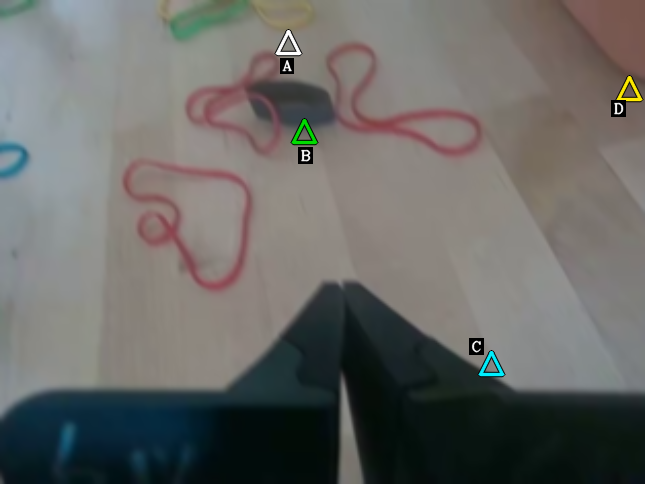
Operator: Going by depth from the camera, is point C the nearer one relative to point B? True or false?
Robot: True.
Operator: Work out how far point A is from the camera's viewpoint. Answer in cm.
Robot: 33 cm.
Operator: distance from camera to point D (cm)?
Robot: 26 cm.
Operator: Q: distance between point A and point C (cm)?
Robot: 26 cm.
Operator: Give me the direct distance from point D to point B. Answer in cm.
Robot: 19 cm.
